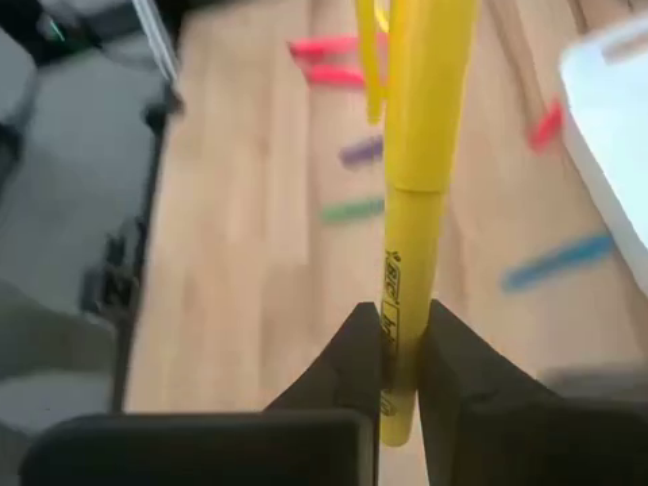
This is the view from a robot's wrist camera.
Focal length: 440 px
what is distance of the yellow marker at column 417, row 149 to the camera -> 0.067 meters
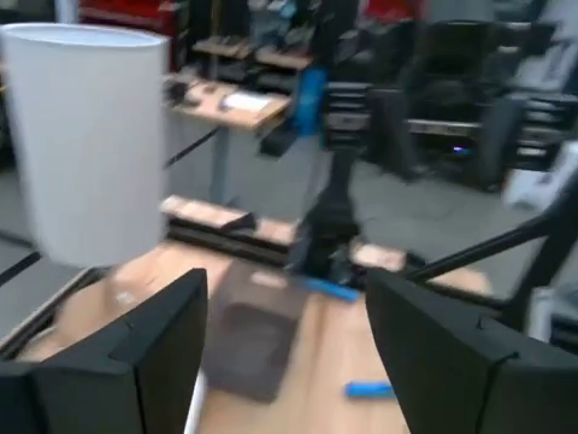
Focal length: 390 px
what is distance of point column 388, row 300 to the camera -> 0.095 meters
